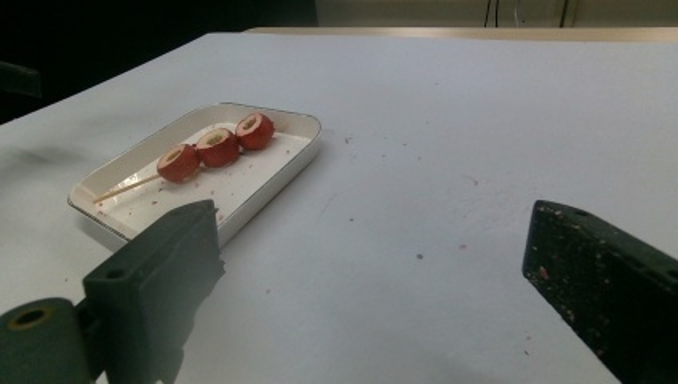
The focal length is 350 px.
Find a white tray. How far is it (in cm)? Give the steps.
Location: (243, 184)
Edges: (117, 233), (306, 115)
Size in the image = sqrt((306 - 117)^2 + (233 - 115)^2) = 223 px
True size: about 15.5 cm
Depth = focal length * true size / size in the image = 350 * 15.5 / 223 = 24.3 cm
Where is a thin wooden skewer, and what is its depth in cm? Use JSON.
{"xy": [114, 192], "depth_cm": 25.8}
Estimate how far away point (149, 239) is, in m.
0.070
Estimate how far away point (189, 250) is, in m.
0.075
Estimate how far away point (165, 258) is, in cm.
6.6
